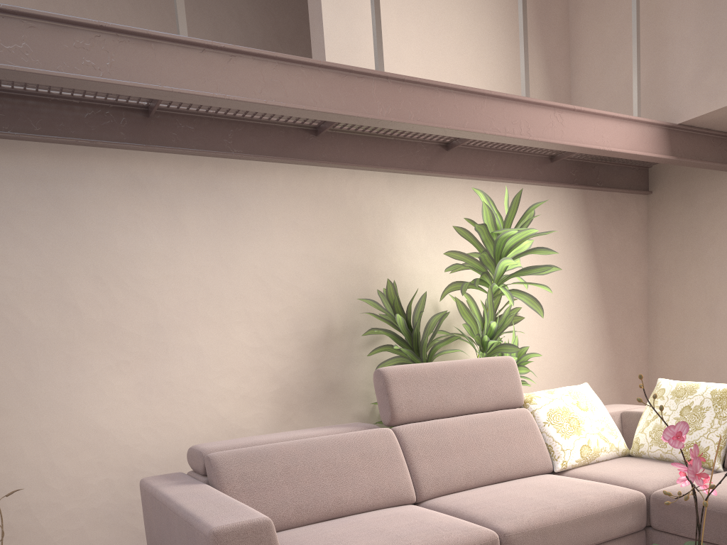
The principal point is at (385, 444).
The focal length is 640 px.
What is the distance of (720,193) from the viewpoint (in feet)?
14.4

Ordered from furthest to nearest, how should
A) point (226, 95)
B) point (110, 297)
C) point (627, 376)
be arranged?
point (627, 376)
point (110, 297)
point (226, 95)

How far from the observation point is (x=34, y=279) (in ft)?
9.40

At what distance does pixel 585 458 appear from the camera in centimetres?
311

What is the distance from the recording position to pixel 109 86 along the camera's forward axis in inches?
91.0

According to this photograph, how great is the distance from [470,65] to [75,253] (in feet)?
8.92

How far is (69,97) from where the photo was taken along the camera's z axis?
2.84 meters

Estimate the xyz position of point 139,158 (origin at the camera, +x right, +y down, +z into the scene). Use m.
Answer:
(-1.16, -1.35, 3.04)

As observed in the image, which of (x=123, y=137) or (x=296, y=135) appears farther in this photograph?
(x=296, y=135)

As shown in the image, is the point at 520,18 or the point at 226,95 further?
the point at 520,18

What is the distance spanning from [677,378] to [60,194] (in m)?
4.22

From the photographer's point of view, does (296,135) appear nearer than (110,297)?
No

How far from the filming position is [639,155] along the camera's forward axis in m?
3.75

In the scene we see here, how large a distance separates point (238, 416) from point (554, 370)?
2319 mm

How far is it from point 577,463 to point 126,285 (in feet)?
7.59

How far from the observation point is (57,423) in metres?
2.97

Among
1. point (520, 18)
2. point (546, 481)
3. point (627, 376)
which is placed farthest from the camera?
point (627, 376)

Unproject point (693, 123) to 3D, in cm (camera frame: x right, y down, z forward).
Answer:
(186, -194, 388)

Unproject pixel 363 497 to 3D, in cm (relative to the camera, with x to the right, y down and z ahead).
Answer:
(-8, 21, 254)

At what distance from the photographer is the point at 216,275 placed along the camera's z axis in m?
3.28

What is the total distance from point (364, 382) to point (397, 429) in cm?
106

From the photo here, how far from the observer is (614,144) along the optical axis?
144 inches

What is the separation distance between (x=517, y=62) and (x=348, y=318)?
219cm
